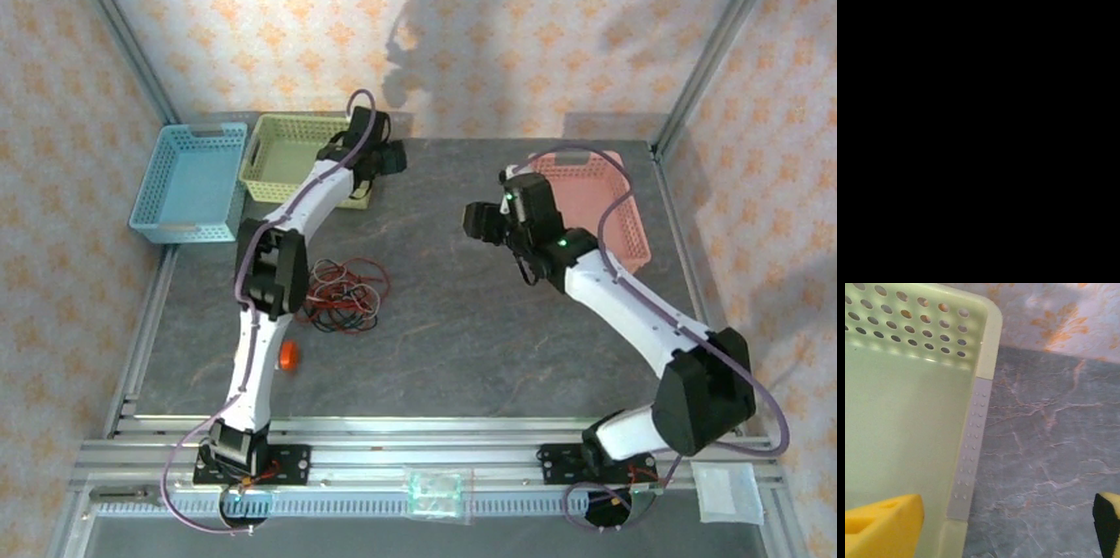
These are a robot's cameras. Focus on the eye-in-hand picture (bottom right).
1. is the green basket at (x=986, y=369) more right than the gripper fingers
No.
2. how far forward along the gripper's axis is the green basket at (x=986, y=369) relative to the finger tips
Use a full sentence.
The along-axis distance from the fingertips to the green basket at (x=986, y=369) works out to 6.9 centimeters.
